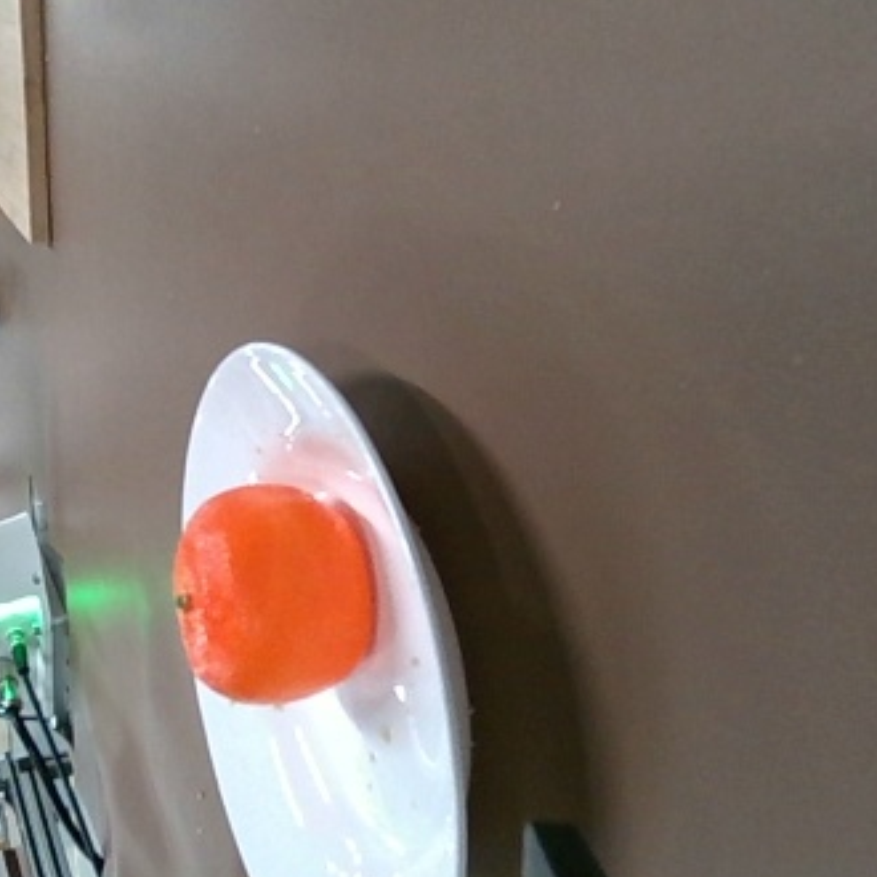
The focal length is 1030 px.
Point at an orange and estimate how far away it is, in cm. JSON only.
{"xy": [272, 559], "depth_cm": 32.3}
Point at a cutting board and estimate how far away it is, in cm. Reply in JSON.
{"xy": [11, 160], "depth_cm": 88.9}
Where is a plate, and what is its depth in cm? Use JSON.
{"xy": [341, 782], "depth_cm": 38.2}
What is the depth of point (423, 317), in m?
0.30
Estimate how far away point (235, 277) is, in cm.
44.5
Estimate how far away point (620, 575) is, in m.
0.23
